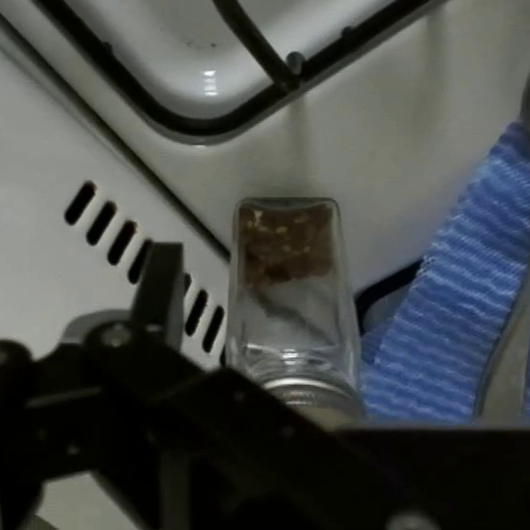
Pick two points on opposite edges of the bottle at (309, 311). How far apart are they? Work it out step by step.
Actual span: about 4.2 cm
Endpoints: (230, 316), (354, 309)
Span in pixels = sqrt((354 - 230)^2 + (316 - 309)^2) = 124 px
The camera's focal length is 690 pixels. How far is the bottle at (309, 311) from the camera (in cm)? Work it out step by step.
Depth = focal length * actual span / span in pixels = 690 * 4.2 / 124 = 23.4 cm
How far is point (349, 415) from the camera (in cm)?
20.0
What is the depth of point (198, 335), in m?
0.27
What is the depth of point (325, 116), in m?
0.26
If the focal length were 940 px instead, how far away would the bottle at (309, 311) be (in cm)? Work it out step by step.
Depth = focal length * actual span / span in pixels = 940 * 4.2 / 124 = 31.8 cm
